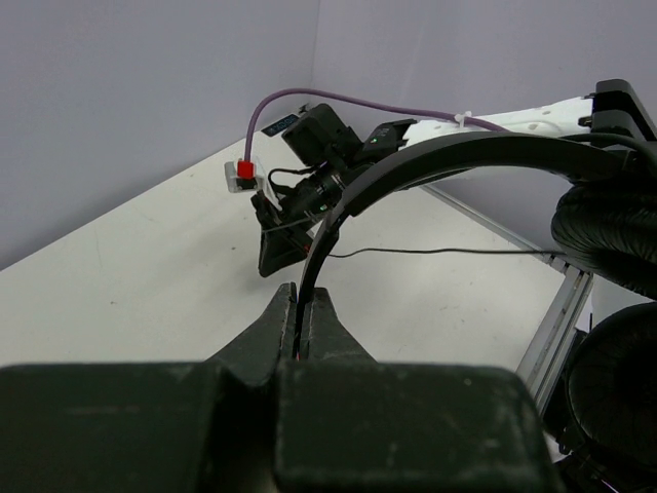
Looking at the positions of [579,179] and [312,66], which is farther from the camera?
[312,66]

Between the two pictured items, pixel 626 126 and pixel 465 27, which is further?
pixel 465 27

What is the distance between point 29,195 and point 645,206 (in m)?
0.725

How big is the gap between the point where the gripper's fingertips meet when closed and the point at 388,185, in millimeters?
56

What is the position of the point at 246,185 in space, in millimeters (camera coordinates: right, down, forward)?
(-89, -78, 486)

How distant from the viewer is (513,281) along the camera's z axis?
28.62 inches

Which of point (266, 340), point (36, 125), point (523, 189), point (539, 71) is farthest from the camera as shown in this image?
point (523, 189)

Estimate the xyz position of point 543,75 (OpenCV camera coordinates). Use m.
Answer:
(0.369, -0.290, 0.661)

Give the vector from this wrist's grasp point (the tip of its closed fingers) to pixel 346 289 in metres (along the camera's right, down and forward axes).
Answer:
(0.048, 0.048, 0.529)

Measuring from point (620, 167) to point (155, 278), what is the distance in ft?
2.106

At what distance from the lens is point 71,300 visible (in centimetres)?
60.5

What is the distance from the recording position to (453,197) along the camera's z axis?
2.854ft

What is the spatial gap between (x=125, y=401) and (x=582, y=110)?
434 millimetres

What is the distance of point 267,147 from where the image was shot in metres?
0.885

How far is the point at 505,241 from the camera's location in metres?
0.791

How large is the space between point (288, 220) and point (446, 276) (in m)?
0.342

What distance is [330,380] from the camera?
0.111ft

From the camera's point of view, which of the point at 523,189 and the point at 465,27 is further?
the point at 523,189

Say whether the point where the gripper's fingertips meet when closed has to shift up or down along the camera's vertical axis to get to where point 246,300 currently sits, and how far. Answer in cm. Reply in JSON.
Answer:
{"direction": "down", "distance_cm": 6.3}

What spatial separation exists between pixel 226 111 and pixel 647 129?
690 millimetres

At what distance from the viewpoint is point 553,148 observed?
0.108m

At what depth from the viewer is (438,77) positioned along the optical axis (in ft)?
2.538

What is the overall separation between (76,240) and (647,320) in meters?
0.747

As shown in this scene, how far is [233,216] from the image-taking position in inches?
29.51

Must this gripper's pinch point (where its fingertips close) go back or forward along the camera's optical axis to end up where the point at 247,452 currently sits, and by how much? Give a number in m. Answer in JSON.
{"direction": "back", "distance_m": 0.098}

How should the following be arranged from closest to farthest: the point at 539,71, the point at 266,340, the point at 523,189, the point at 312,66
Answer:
the point at 266,340, the point at 539,71, the point at 523,189, the point at 312,66

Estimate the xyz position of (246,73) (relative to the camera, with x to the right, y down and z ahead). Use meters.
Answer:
(-0.147, -0.353, 0.800)
